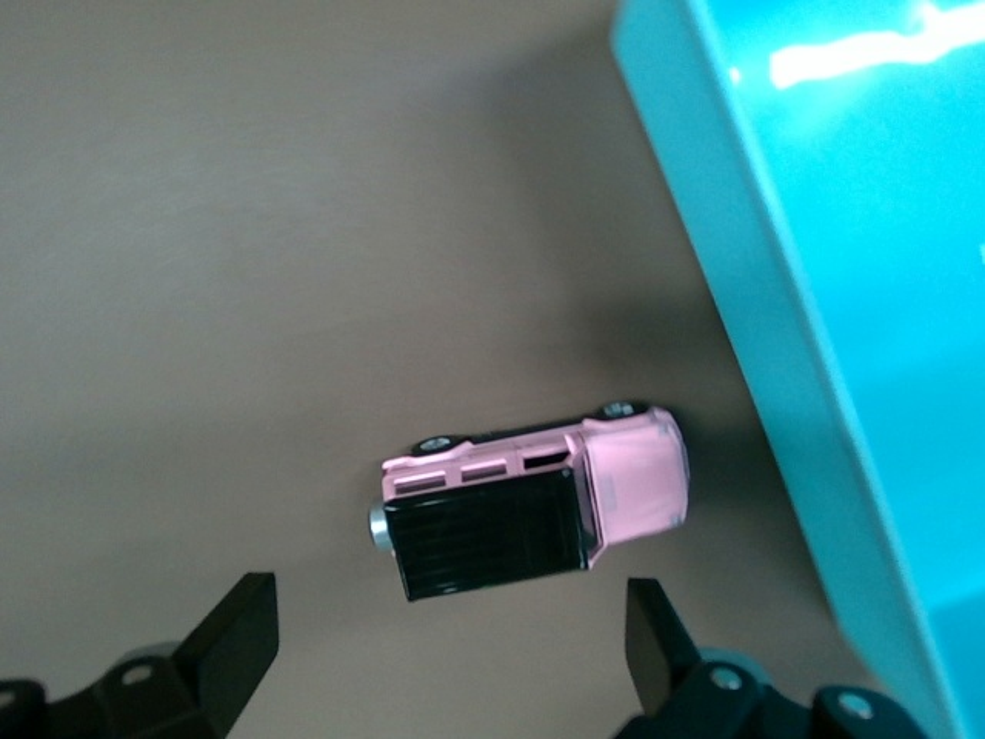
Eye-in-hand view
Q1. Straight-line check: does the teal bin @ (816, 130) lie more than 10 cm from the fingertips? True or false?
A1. true

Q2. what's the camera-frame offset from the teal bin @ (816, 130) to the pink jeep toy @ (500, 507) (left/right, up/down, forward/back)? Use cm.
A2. left 12.9 cm; down 15.0 cm; back 1.2 cm

